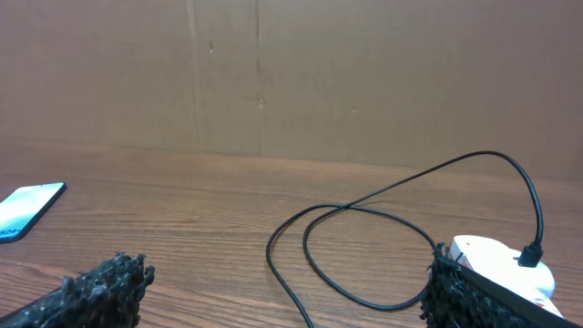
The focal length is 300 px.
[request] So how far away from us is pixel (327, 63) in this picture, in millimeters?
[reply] About 567 mm.
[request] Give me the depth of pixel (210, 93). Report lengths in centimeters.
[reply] About 63.4 cm.
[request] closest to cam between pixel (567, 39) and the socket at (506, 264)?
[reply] The socket at (506, 264).
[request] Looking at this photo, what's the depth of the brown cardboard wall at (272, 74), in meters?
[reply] About 0.595 m.
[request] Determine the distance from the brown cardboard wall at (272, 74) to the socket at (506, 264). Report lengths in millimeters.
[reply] About 483 mm.
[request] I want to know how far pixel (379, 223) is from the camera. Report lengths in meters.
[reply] About 0.437 m.
